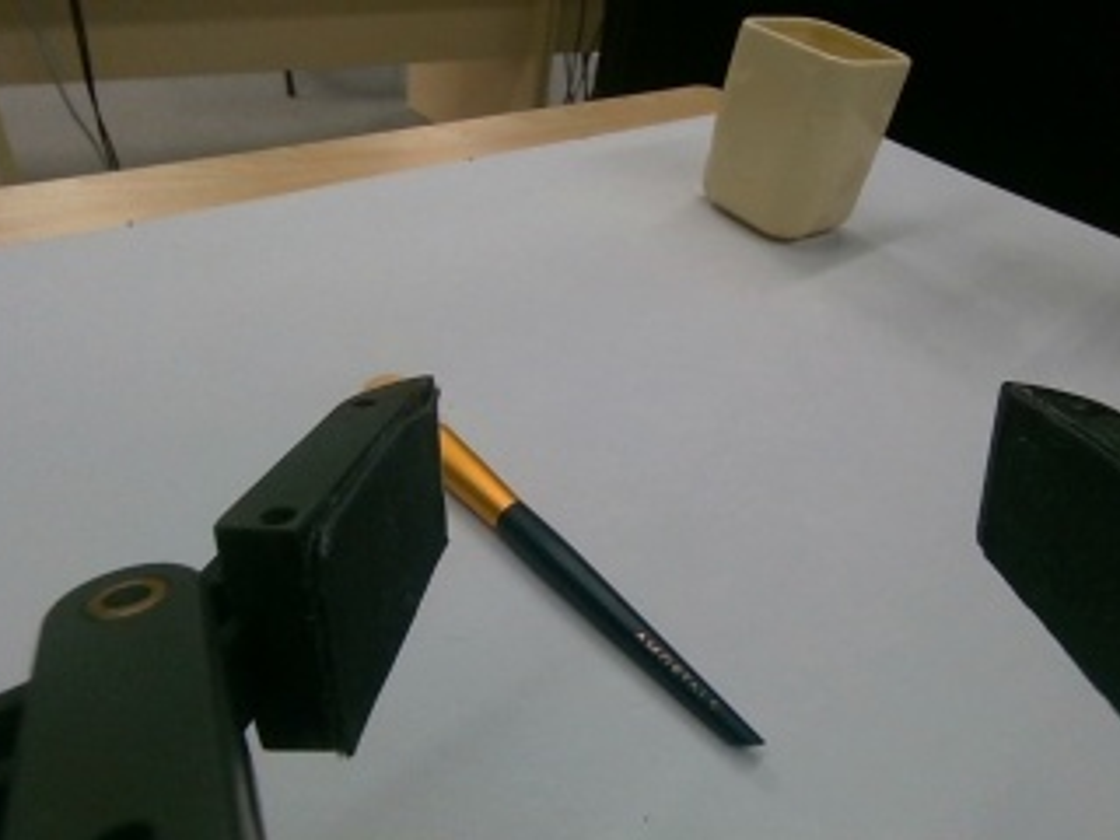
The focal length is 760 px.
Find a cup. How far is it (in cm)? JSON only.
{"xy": [813, 78], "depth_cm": 41.3}
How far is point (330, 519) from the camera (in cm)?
6.5
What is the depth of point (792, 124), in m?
0.430
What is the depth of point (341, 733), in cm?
7.1
